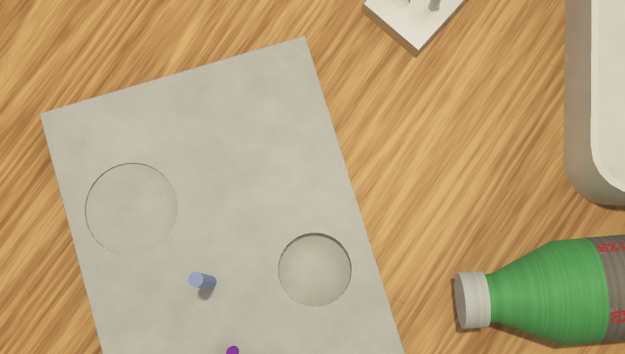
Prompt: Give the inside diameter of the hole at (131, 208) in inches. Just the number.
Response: 2.1

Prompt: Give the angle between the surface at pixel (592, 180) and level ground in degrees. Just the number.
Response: 90

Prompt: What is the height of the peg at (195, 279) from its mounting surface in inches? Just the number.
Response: 2.3

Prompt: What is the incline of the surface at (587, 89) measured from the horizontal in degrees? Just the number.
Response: 90

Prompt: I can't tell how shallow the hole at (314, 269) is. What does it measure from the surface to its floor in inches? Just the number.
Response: 0.4

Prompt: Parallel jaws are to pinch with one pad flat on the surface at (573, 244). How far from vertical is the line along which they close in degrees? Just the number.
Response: 64

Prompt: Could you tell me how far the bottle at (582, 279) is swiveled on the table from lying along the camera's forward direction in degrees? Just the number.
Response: 84

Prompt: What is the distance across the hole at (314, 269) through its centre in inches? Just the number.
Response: 1.6

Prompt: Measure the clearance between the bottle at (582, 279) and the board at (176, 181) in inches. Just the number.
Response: 1.3

